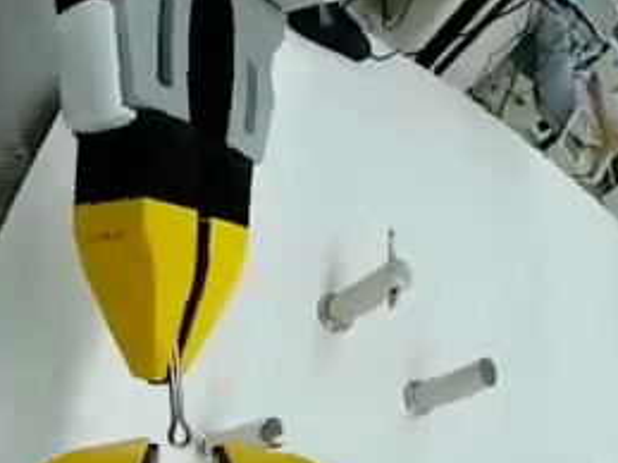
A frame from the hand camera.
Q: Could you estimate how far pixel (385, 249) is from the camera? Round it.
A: 15 inches
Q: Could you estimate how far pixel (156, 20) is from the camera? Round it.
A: 4 inches
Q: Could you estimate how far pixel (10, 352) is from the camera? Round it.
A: 8 inches
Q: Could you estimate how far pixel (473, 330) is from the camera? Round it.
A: 16 inches
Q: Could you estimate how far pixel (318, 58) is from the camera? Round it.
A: 19 inches
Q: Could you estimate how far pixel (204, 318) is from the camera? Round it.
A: 5 inches
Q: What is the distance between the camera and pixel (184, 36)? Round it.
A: 5 inches
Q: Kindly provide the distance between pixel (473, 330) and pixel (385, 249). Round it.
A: 4 inches
